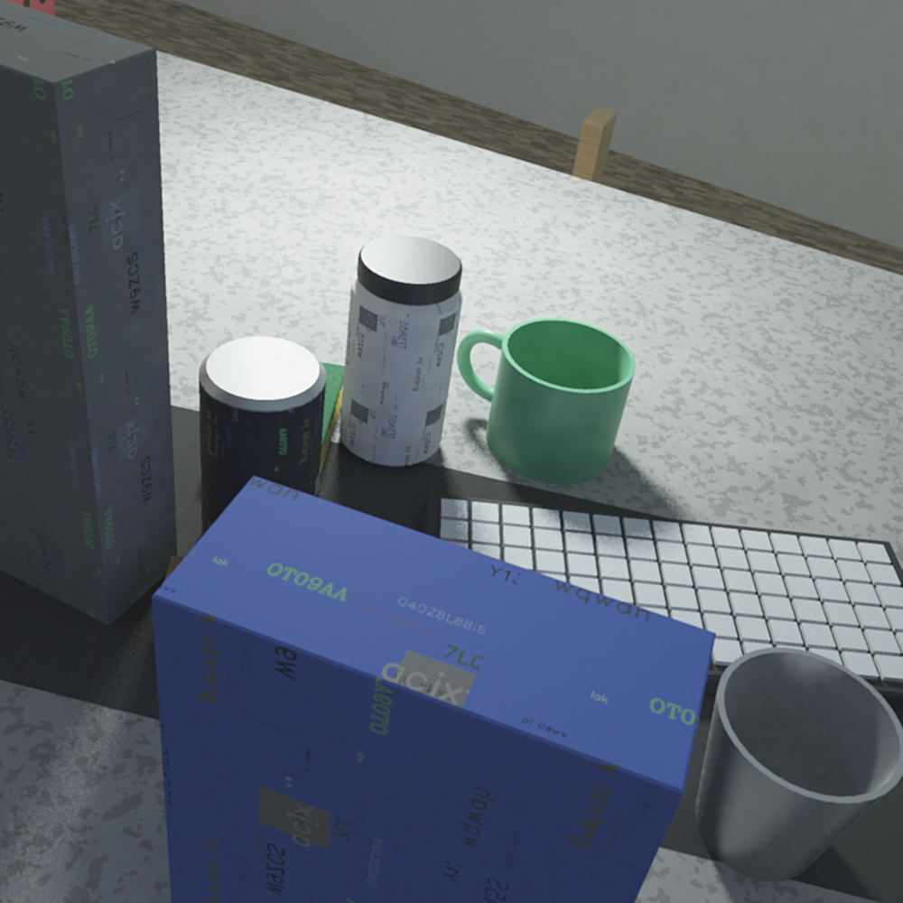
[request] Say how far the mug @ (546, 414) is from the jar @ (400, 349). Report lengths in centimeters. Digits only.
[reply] 10.6
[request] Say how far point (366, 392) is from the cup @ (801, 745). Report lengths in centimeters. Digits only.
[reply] 32.1
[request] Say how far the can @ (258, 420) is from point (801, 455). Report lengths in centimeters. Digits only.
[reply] 42.2
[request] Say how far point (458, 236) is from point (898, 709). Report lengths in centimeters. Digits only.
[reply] 56.9
